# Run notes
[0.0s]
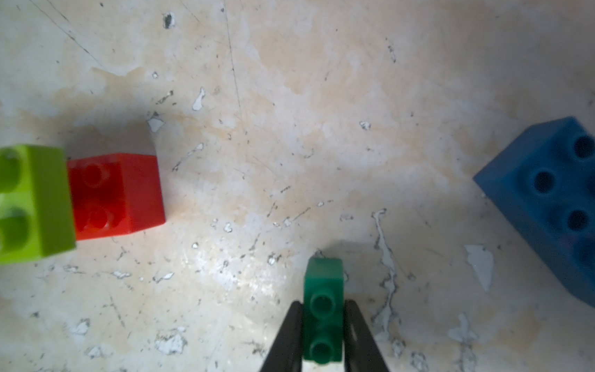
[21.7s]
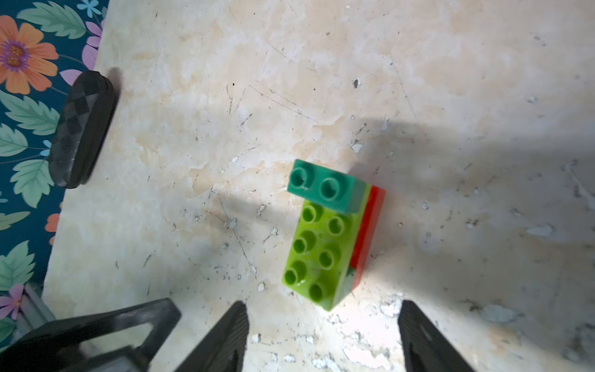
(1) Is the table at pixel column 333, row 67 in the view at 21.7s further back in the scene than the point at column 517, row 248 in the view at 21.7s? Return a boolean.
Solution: True
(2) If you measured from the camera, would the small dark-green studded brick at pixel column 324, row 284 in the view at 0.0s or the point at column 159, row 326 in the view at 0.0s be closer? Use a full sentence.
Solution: The nearer to the camera, of the small dark-green studded brick at pixel column 324, row 284 in the view at 0.0s and the point at column 159, row 326 in the view at 0.0s, is the small dark-green studded brick at pixel column 324, row 284 in the view at 0.0s.
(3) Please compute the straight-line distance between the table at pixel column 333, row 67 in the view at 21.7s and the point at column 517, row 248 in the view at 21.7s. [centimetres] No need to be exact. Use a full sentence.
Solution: The point at column 517, row 248 in the view at 21.7s lies at a distance from the table at pixel column 333, row 67 in the view at 21.7s of about 16 cm.
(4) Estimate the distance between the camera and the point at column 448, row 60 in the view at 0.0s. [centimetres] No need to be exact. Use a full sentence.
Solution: The distance from the camera to the point at column 448, row 60 in the view at 0.0s is 9 cm.
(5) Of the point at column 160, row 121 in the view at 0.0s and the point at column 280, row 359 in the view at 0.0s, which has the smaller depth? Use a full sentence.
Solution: Of the point at column 280, row 359 in the view at 0.0s and the point at column 160, row 121 in the view at 0.0s, the one nearer the lens is the point at column 280, row 359 in the view at 0.0s.
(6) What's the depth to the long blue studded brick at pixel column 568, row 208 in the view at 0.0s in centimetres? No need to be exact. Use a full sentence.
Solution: The long blue studded brick at pixel column 568, row 208 in the view at 0.0s lies at roughly 7 cm from the camera.
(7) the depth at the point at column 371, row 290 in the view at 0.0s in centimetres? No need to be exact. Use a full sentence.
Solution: Along the camera's viewing axis, the point at column 371, row 290 in the view at 0.0s is 10 cm out.
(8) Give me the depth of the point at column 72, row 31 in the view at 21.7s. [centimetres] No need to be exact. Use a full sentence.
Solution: The point at column 72, row 31 in the view at 21.7s is at a depth of 45 cm.
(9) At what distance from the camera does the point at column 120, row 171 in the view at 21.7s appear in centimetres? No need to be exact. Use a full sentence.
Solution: The photo places the point at column 120, row 171 in the view at 21.7s at a depth of 34 cm.
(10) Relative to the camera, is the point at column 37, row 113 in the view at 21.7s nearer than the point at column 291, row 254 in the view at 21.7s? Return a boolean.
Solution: False
